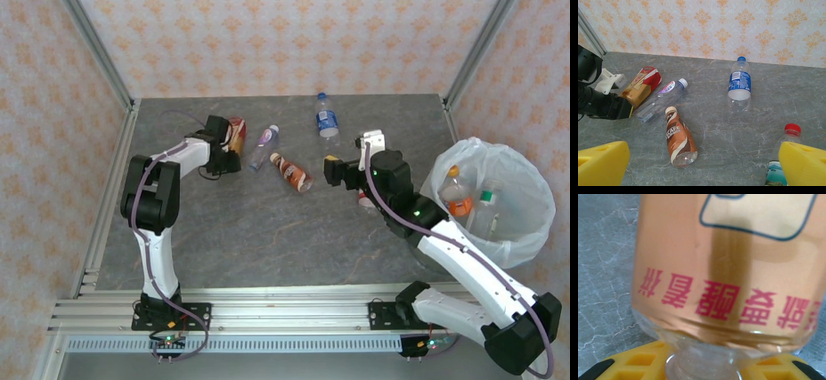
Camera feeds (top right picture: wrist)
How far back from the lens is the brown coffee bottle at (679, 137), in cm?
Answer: Somewhere near 33.3 centimeters.
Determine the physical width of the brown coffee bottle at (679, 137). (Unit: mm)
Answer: About 57 millimeters.
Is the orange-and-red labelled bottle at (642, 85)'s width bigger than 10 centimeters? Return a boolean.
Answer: False
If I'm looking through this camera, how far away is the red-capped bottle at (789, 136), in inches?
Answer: About 13.1 inches.
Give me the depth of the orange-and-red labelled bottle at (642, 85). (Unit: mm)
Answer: Close to 467 millimeters.
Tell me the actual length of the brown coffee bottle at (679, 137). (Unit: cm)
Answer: About 16.3 centimeters.
